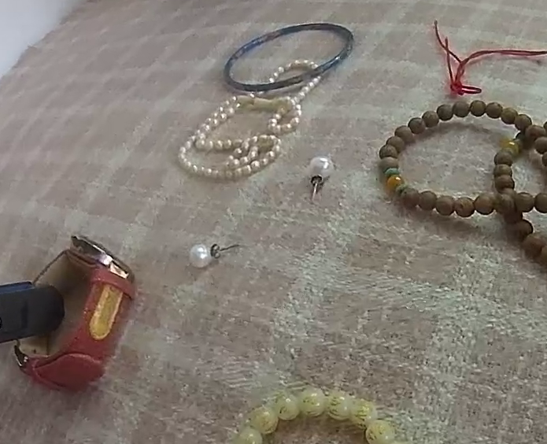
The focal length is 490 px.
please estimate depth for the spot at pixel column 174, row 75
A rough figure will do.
about 0.29 metres

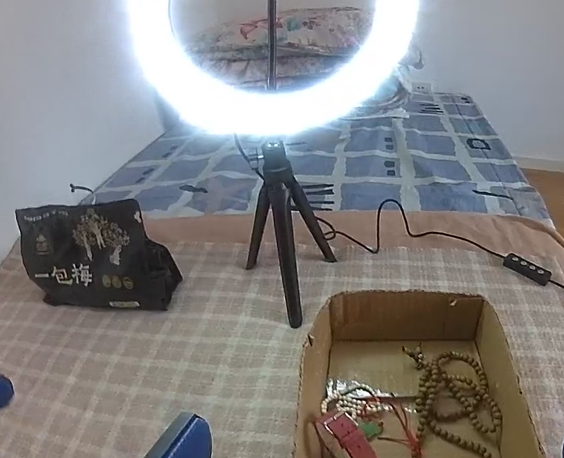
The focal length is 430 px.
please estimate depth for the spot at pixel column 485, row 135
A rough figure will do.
about 1.08 metres

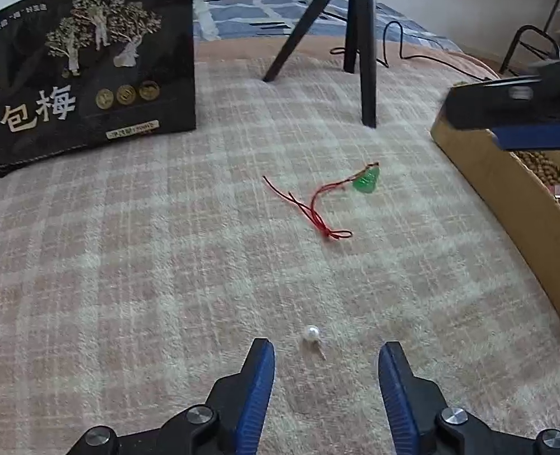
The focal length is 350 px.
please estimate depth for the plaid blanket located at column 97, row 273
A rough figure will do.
about 0.19 metres

